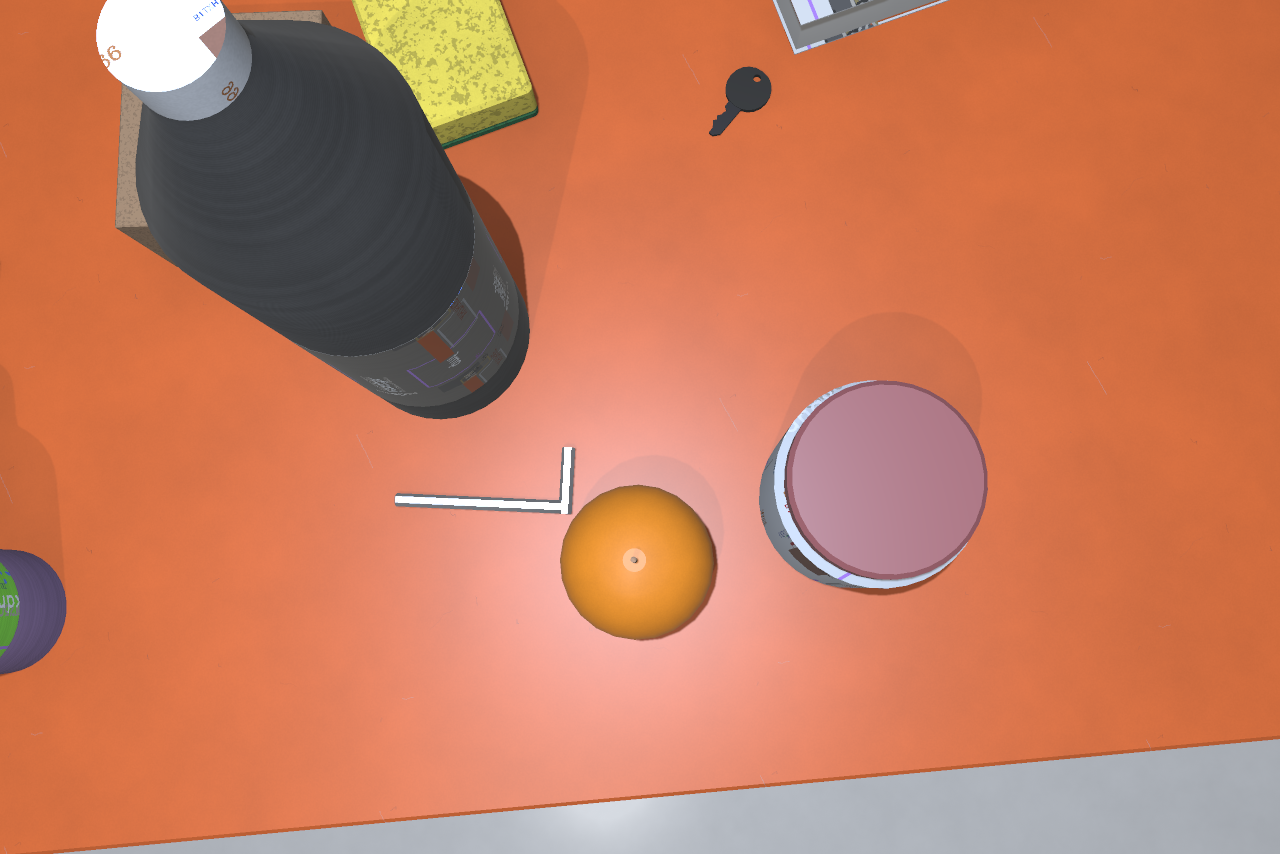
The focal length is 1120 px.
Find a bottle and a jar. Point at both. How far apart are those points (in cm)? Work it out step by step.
Bottle: pixel (316, 200), depth ≈ 30.5 cm
Jar: pixel (874, 486), depth ≈ 43.6 cm
Difference in the image plane ≈ 19.7 cm
Depth difference = 43.6 − 30.5 = 13.1 cm
Straight-line distance = √(difference in the image plane² + depth difference²) = √(19.7² + 13.1²) = 23.7 cm
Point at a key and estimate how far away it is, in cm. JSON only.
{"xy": [742, 96], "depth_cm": 57.4}
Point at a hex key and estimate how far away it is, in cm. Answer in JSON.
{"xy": [502, 502], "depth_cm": 54.6}
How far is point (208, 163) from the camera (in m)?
0.286
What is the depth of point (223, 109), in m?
0.271
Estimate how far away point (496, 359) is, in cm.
50.7
